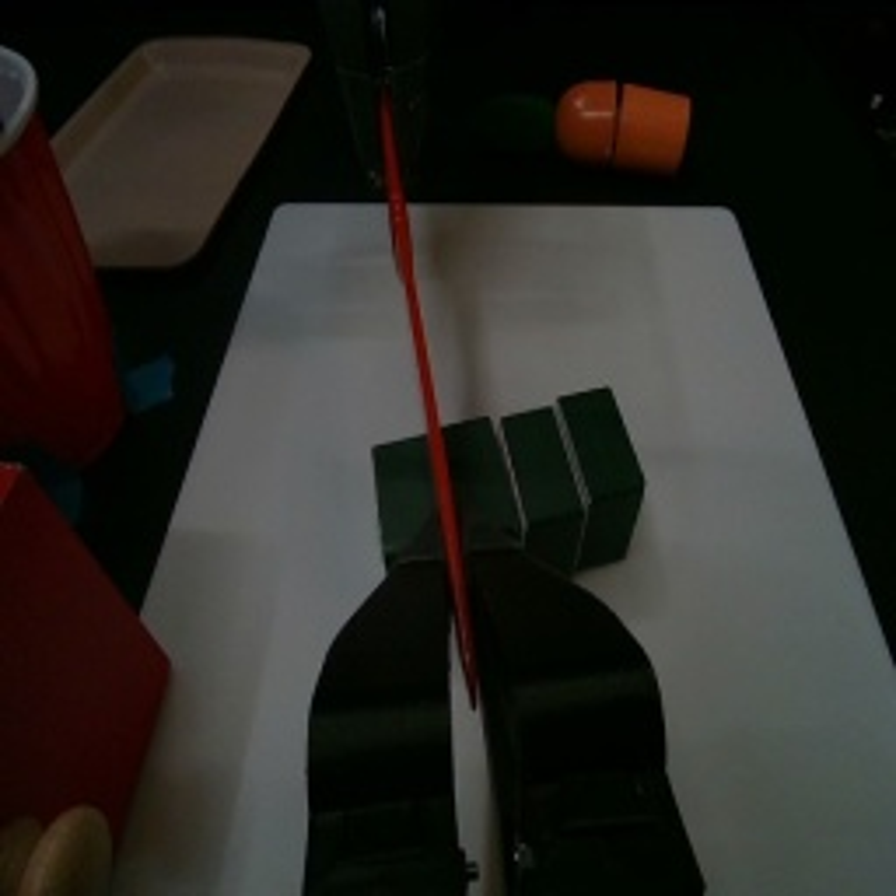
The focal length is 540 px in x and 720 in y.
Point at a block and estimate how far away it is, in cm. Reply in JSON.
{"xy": [547, 495], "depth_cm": 16.5}
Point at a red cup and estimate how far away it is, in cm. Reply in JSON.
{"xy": [61, 390], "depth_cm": 20.2}
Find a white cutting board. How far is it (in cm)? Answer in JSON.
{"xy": [743, 593], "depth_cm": 18.3}
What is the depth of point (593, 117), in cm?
28.8
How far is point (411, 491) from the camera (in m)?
0.17
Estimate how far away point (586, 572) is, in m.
0.19
